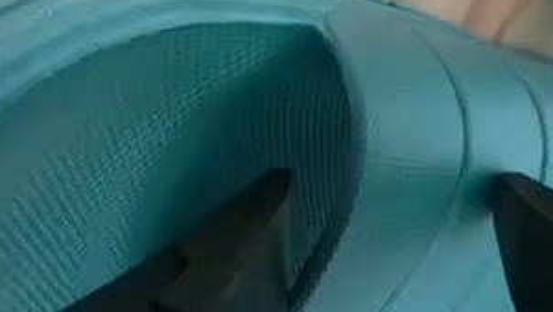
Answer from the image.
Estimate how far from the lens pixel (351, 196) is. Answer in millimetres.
94 millimetres.

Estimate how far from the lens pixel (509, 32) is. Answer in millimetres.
198 millimetres.

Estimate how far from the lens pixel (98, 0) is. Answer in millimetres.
83 millimetres.

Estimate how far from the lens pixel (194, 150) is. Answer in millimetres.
108 millimetres.

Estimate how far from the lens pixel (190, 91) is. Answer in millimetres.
101 millimetres.

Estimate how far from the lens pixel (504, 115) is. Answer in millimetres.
109 millimetres.

